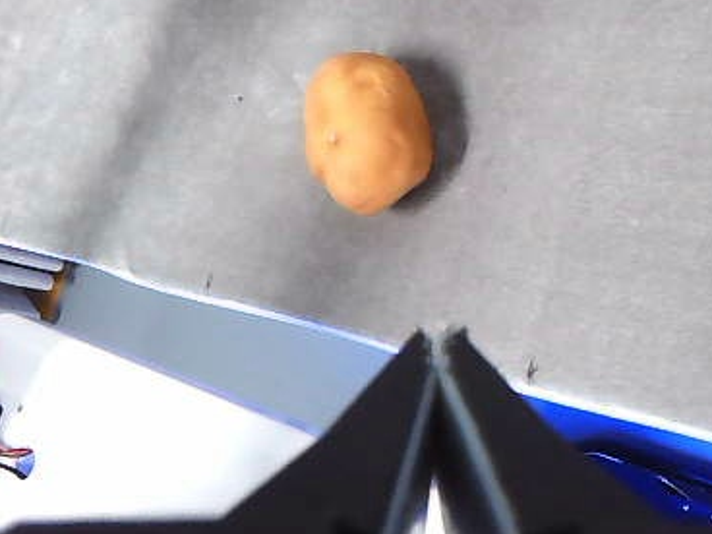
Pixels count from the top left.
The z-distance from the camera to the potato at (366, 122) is 422 millimeters.
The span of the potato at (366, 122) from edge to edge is 62 millimeters.
